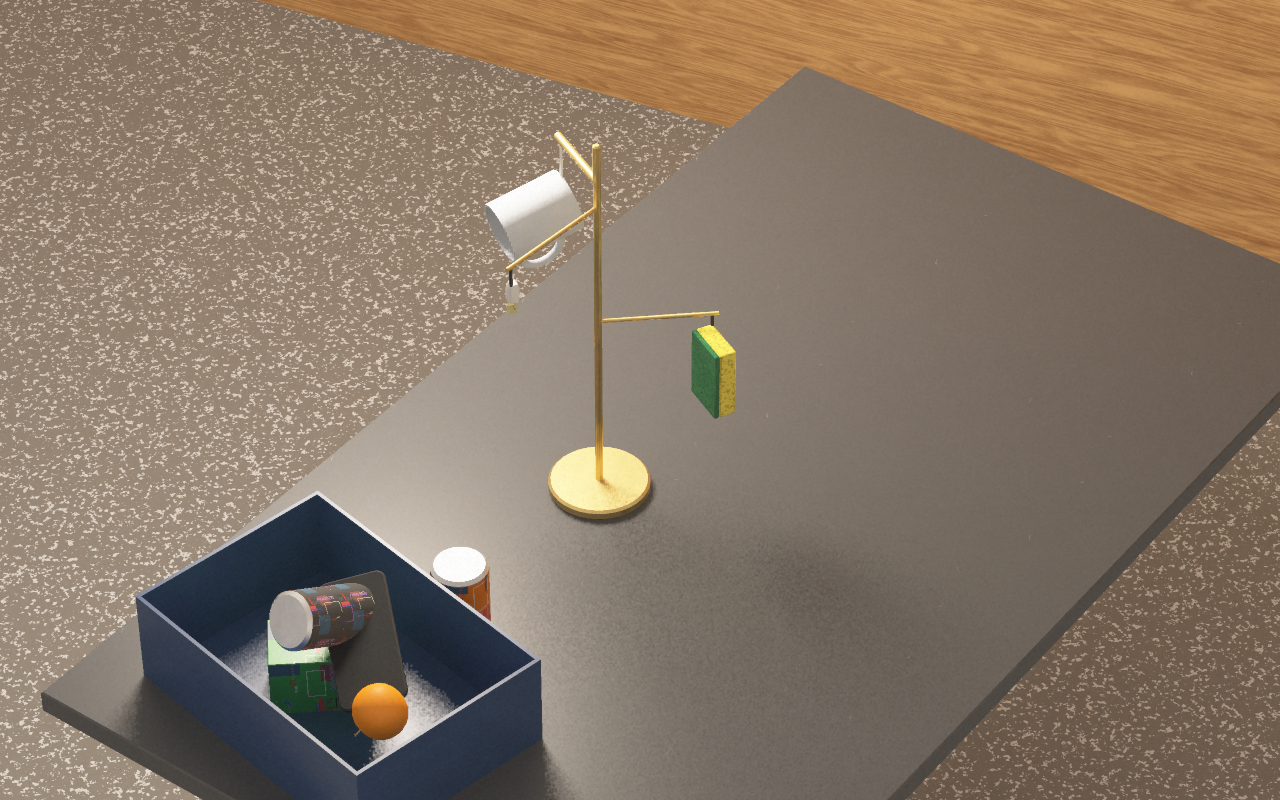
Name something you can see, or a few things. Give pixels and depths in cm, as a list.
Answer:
- plug (512, 297): 441.8 cm
- sponge (713, 371): 460.0 cm

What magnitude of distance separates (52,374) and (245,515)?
0.464 m

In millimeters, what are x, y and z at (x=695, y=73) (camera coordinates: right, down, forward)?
(93, -545, 6762)

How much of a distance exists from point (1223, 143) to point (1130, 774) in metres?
1.215

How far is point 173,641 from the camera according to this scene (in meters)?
4.449

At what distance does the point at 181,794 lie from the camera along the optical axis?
560.1 cm

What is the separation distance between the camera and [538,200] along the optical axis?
458.0 cm

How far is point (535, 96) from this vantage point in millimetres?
6870

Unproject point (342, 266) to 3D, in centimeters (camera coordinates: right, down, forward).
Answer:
(-47.8, -21.4, 651.1)

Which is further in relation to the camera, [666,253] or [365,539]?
[666,253]

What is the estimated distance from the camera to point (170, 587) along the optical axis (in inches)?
177.10

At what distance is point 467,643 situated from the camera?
14.737 ft

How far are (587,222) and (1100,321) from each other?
5.608 ft

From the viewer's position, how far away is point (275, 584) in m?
4.628

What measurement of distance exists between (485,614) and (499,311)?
192.8 cm

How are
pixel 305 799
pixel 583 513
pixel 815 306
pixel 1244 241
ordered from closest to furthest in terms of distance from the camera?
pixel 305 799 → pixel 583 513 → pixel 815 306 → pixel 1244 241

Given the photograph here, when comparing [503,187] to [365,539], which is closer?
[365,539]

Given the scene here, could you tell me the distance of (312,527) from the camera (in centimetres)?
462.5
